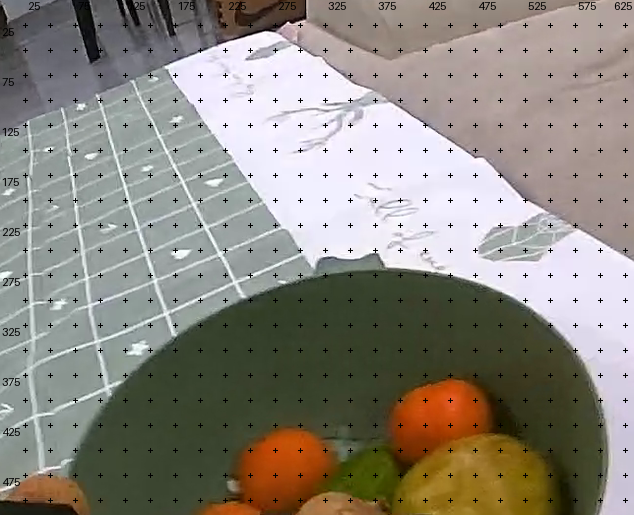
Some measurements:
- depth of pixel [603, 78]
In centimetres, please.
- Measured from the camera, pixel [603, 78] is 60 cm away.
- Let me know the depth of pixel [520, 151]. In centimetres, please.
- The camera is separated from pixel [520, 151] by 54 cm.
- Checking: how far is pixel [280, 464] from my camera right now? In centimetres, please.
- The depth of pixel [280, 464] is 29 cm.
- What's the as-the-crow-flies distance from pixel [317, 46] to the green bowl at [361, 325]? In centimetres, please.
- In the real scene, pixel [317, 46] and the green bowl at [361, 325] are separated by 65 cm, point to point.
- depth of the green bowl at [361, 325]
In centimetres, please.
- The distance from the camera to the green bowl at [361, 325] is 32 cm.
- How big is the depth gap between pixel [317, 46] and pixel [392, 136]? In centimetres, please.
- The camera's distance to pixel [317, 46] is greater than its distance to pixel [392, 136] by 29 cm.
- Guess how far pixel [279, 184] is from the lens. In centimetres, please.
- In this image, the depth of pixel [279, 184] is roughly 59 cm.
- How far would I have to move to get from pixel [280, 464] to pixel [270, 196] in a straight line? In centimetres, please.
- Pixel [270, 196] lies at a distance from pixel [280, 464] of about 31 cm.
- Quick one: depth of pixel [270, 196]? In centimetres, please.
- The depth of pixel [270, 196] is 57 cm.
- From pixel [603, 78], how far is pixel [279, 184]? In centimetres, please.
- As the crow flies, pixel [603, 78] to pixel [279, 184] is 30 cm.
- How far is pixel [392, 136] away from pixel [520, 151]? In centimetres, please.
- Pixel [392, 136] and pixel [520, 151] are 12 cm apart.
